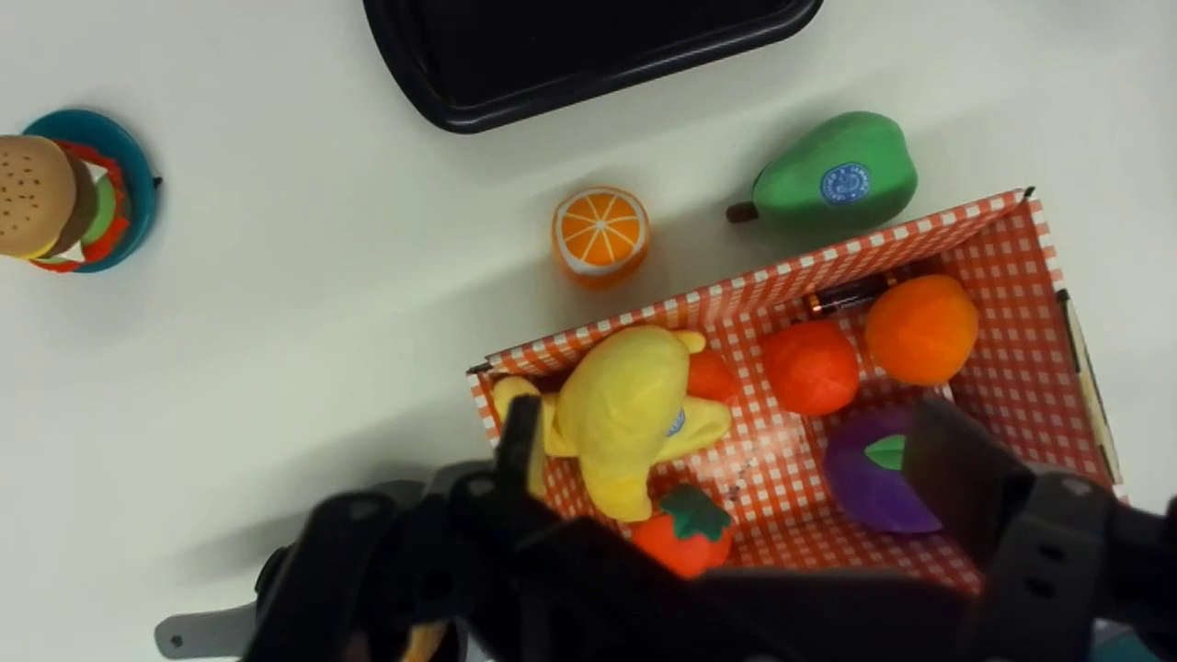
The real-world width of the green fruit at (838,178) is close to 0.074 m.
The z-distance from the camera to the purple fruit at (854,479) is 0.347 m.
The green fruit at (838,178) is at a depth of 0.339 m.
